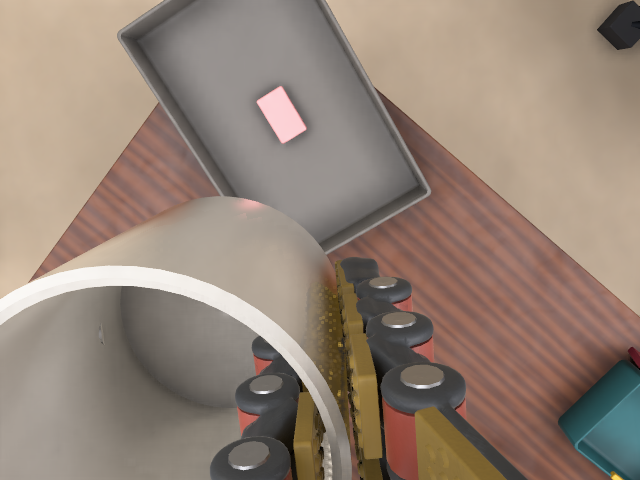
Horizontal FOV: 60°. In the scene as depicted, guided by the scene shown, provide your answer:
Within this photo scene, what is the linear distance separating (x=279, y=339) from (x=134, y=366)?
11.8 cm

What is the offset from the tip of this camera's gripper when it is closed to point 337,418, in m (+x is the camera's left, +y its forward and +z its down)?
(0.001, -0.055, 0.004)

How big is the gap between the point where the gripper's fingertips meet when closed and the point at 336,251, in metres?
0.441

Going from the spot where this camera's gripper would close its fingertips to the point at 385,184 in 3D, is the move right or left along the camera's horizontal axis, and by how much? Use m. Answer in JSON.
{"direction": "right", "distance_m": 0.065}

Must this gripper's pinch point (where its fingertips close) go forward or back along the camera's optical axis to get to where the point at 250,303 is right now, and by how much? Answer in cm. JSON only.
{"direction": "back", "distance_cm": 5.9}

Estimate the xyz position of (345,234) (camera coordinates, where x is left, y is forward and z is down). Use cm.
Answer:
(-2.6, 57.1, -0.6)

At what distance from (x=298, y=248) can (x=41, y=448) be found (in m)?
0.088

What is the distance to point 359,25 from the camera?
126.1cm

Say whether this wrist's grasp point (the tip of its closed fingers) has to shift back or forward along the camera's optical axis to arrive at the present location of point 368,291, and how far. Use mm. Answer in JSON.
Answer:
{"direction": "back", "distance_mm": 22}

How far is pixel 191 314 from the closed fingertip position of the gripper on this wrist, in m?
0.064

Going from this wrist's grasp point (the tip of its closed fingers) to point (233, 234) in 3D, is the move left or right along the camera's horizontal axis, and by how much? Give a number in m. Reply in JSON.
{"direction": "left", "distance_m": 0.027}

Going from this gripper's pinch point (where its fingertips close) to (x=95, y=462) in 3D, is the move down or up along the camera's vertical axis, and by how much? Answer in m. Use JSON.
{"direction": "down", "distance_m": 0.033}

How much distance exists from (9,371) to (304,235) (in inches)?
3.69

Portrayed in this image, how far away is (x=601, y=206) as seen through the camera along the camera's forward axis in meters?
1.361

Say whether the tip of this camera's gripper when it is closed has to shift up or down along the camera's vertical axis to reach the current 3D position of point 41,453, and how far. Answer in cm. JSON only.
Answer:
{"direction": "down", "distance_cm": 2.5}

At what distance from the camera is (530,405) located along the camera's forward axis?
651mm

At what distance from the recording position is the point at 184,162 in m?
0.583

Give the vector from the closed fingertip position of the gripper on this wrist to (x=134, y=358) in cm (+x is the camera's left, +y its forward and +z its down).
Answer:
(7.4, 4.1, 1.2)

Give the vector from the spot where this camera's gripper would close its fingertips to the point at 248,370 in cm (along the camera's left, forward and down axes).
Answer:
(3.1, 4.2, 1.7)

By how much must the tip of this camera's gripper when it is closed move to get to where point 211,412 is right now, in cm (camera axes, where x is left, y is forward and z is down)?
(4.5, 4.3, 3.3)
